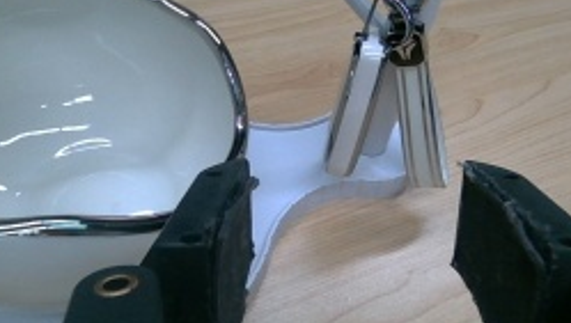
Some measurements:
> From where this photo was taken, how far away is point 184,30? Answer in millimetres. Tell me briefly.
Point 184,30 sits 212 millimetres from the camera.
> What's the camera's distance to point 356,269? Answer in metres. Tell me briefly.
Looking through the camera, point 356,269 is about 0.239 metres away.
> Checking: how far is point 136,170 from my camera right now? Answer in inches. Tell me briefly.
The distance from the camera to point 136,170 is 9.6 inches.
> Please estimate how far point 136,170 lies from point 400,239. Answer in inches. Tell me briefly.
The straight-line distance between point 136,170 and point 400,239 is 5.3 inches.
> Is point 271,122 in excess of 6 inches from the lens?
yes
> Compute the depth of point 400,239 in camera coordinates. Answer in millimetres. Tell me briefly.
In this image, the depth of point 400,239 is roughly 252 millimetres.
